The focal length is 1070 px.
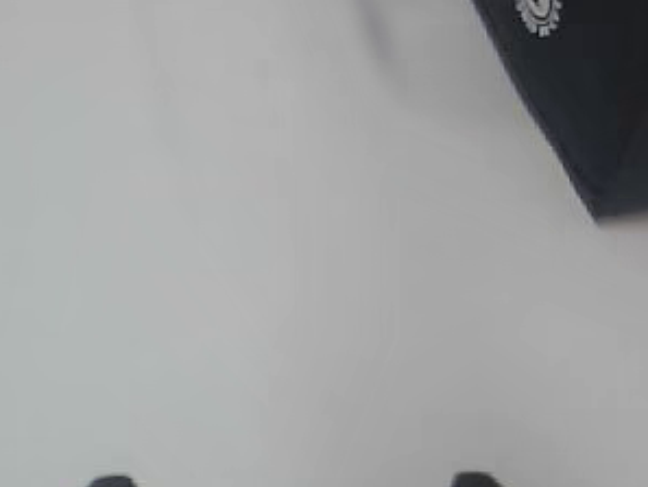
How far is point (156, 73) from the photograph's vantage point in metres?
0.53

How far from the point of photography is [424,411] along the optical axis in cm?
39.5

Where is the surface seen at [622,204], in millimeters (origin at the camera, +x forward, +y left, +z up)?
(424, -115, 15)

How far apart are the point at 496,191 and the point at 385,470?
0.438 ft

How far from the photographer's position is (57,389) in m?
0.42

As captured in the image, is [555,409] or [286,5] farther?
[286,5]

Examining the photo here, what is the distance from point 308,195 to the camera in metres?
0.47

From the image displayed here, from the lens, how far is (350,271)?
437mm

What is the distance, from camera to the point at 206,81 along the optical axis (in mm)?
517

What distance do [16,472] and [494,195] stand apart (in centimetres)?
22.1

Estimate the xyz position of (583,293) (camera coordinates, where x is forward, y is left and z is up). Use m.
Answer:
(0.416, -0.099, -0.019)

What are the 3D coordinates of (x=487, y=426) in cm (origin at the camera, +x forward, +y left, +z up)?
(38.8, -5.9, -6.6)

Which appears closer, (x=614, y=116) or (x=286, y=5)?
(x=614, y=116)

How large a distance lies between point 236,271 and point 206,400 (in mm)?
61

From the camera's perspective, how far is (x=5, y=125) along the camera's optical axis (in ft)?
1.70

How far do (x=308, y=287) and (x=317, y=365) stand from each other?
3.7cm

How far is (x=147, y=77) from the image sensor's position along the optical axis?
52.6 cm

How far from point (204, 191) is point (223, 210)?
1.6 centimetres

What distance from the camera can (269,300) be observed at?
434 millimetres
